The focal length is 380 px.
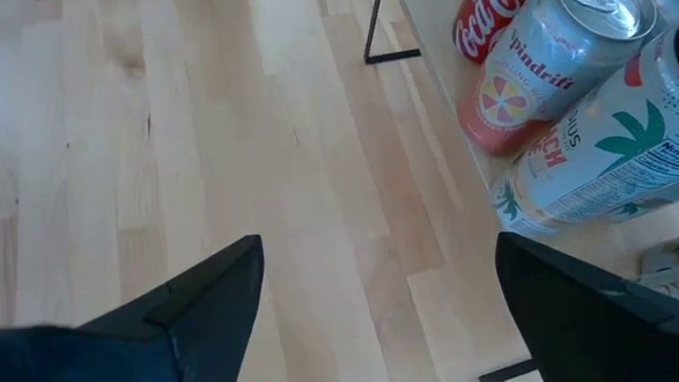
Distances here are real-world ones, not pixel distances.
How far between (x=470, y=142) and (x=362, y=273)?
0.177m

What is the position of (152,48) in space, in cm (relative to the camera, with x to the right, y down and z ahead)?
(-23.9, -18.2, 48.3)

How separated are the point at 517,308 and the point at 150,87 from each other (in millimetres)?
484

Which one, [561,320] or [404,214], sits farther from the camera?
[404,214]

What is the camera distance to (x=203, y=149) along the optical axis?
1.429 feet

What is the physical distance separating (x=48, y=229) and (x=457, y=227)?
0.436m

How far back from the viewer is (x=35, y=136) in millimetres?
426

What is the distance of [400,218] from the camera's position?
1.387 feet

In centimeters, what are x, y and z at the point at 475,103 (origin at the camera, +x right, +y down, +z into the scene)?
(9.7, -6.2, 26.8)

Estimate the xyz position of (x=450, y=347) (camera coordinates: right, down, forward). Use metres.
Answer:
(0.112, 0.158, 0.376)

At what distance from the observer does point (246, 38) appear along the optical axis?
500 mm

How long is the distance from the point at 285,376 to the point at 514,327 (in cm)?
23.8

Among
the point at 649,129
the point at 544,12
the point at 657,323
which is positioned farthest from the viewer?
the point at 544,12

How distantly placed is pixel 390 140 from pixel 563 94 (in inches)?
9.80

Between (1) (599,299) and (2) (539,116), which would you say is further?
(2) (539,116)

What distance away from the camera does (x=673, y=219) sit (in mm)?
286

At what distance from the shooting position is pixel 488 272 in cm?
40.7

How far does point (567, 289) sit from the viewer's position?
7.6 cm

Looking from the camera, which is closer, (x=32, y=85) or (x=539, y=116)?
(x=539, y=116)

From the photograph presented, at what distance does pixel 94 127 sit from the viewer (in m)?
0.436

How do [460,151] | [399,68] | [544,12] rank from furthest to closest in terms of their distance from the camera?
[399,68] → [460,151] → [544,12]

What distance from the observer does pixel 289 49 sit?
498 millimetres

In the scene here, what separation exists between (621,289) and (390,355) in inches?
12.97
